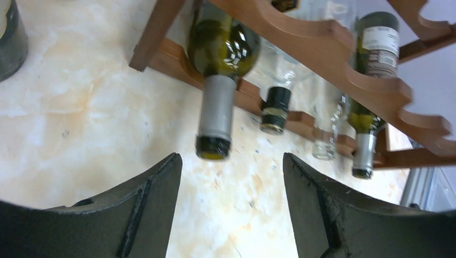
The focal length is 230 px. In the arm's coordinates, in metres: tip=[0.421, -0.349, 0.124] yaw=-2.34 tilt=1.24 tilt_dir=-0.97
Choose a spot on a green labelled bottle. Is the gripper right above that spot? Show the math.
Green labelled bottle: at (371, 51)
Going straight down, the gripper lands at: (180, 175)
Gap right in the picture ≈ 0.293 m
Gap up in the picture ≈ 0.217 m
Picture right, in the arm's axes = (cos(yaw), sin(yaw)) = (cos(-2.34), sin(-2.34)) = (-0.696, -0.718)
Picture up, in the arm's axes = (-sin(yaw), cos(yaw)) = (0.718, -0.696)
Move = gap right · picture right + gap up · picture up = 0.293 · (-0.696, -0.718) + 0.217 · (0.718, -0.696) = (-0.048, -0.361) m
Goal = tip + move = (0.421, -0.349) + (-0.048, -0.361) = (0.373, -0.710) m
Distance to move = √((-0.048)² + (-0.361)²) = 0.364 m
Lined up (within 0.02 m)? 0.364 ≥ 0.02, so no
